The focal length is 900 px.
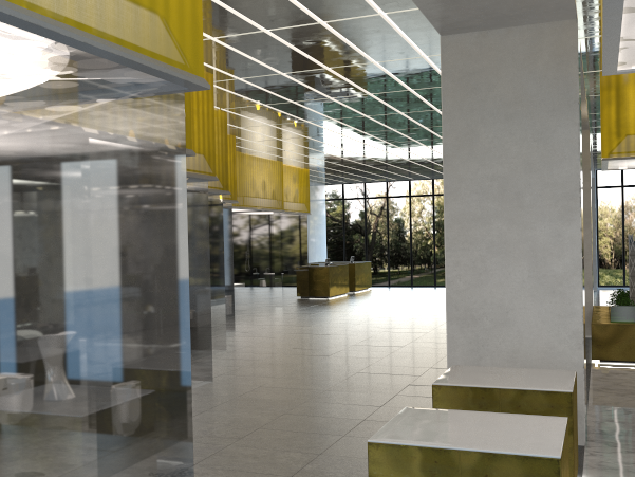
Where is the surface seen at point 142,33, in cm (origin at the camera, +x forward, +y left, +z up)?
(603, 116, 139)

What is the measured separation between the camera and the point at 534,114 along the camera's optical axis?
41.7ft

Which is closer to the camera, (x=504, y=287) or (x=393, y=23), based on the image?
(x=504, y=287)

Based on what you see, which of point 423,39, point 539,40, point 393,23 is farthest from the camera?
point 423,39

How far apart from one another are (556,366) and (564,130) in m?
2.99

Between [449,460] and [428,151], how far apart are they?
97.4 ft

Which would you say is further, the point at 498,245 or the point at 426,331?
the point at 426,331

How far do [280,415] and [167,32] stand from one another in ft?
28.7

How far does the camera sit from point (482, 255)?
12.9 metres

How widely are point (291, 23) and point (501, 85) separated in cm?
314

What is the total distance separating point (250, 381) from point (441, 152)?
21.0 meters

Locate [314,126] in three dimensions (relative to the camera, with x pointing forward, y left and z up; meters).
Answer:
(26.44, 0.15, 3.16)

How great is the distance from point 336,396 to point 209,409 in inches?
99.6

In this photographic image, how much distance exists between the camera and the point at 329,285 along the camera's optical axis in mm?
42695

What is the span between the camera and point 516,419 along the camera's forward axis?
8053 millimetres

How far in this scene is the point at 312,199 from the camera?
51.2 meters

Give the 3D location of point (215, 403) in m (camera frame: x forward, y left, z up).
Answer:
(14.99, 1.68, -2.73)

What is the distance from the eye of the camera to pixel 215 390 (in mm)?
16280

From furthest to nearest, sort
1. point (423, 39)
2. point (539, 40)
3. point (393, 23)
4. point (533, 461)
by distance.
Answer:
point (423, 39) → point (393, 23) → point (539, 40) → point (533, 461)

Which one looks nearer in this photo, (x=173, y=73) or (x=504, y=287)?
(x=173, y=73)

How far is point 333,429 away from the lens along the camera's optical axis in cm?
1309

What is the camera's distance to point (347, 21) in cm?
1404

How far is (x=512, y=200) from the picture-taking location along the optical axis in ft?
41.9
